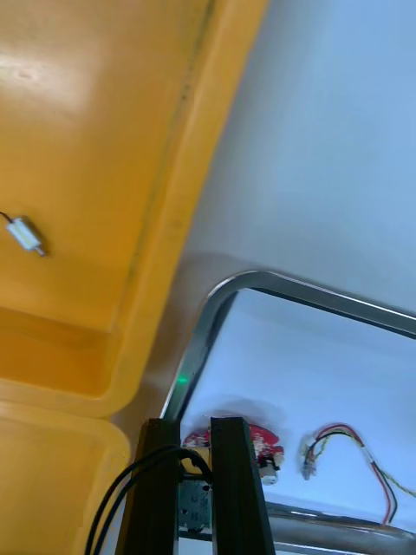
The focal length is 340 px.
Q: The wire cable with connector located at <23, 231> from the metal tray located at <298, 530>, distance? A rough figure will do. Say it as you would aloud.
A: Thirty-seven centimetres.
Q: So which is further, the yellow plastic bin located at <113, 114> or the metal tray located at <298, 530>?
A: The metal tray.
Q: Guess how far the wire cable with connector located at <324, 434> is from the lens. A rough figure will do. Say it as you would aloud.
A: Thirty-one centimetres.
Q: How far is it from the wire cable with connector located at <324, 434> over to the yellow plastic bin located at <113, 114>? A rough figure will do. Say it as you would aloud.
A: Thirty-two centimetres.
